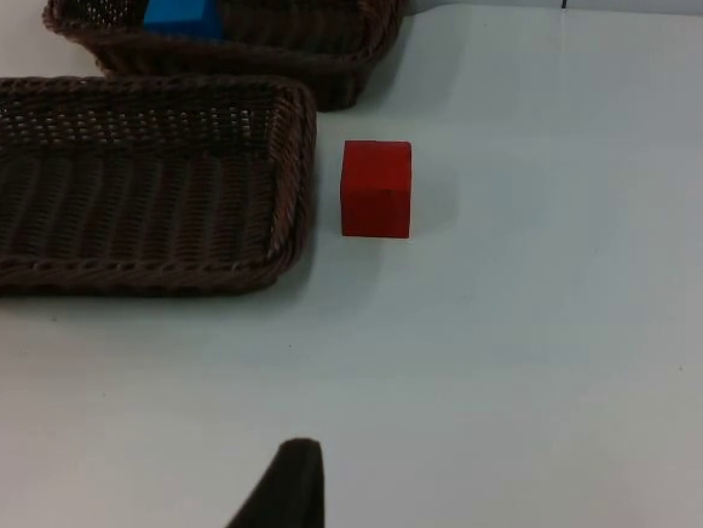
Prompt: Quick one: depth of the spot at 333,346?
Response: ~0.463 m

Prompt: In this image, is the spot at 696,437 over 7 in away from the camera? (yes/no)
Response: yes

